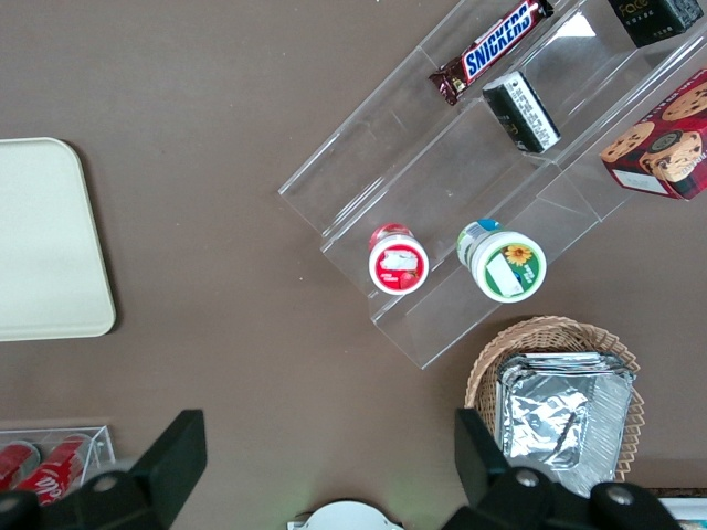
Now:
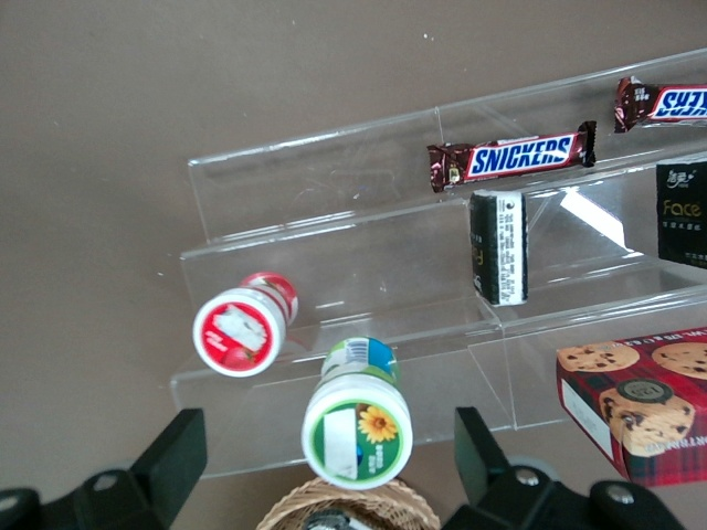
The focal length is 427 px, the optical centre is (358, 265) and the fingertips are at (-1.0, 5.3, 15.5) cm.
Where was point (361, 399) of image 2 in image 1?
[500, 245]
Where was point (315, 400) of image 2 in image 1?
[475, 264]
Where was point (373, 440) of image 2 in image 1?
[521, 263]
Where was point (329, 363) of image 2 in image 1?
[463, 248]
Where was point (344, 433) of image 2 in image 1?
[502, 270]
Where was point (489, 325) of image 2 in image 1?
[545, 167]
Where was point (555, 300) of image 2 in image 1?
[580, 123]
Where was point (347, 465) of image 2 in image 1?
[514, 286]
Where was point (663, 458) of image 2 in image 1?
[695, 172]
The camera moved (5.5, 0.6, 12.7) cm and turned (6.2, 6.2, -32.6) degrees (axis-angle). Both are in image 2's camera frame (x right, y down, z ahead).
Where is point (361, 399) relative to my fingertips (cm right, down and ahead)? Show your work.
Same point in image 1: (500, 245)
Lens distortion: small
Corrected for the turn = (500, 245) rotated by (-6.2, -6.2, 32.6) degrees = (430, 354)
Shift in x = 430 - 361 = 69 px
Pixels from centre = 430 - 358 = 72 px
Depth = (focal length * move right - pixels from centre * move ahead) / shift = (427 * 5.5 - 72 * 12.7) / 69 = (2348.5 - 914.4) / 69 = 1434.1 / 69 = 20.8 cm
Right of the camera = (x - centre x) * depth / focal length = (361 - 358) * 20.8 / 427 = 0.1 cm
Down from the camera = (y - centre y) * depth / focal length = (399 - 265) * 20.8 / 427 = 6.5 cm
Offset = (right, down, depth) - fingertips = (0.1, 6.5, 20.8) - (-1.0, 5.3, 15.5) = (1.1, 1.2, 5.3) cm
Between the fingers? no
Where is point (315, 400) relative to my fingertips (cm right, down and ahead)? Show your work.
Same point in image 1: (475, 264)
Lens distortion: small
Corrected for the turn = (475, 264) rotated by (-6.2, -6.2, 32.6) degrees = (400, 358)
Shift in x = 400 - 315 = 85 px
Pixels from centre = 400 - 358 = 42 px
Depth = (focal length * move right - pixels from centre * move ahead) / shift = (427 * 5.5 - 42 * 12.7) / 85 = (2348.5 - 533.4) / 85 = 1815.1 / 85 = 21.4 cm
Right of the camera = (x - centre x) * depth / focal length = (315 - 358) * 21.4 / 427 = -2.2 cm
Down from the camera = (y - centre y) * depth / focal length = (400 - 265) * 21.4 / 427 = 6.8 cm
Offset = (right, down, depth) - fingertips = (-2.2, 6.8, 21.4) - (-1.0, 5.3, 15.5) = (-1.2, 1.5, 5.9) cm
Between the fingers? no
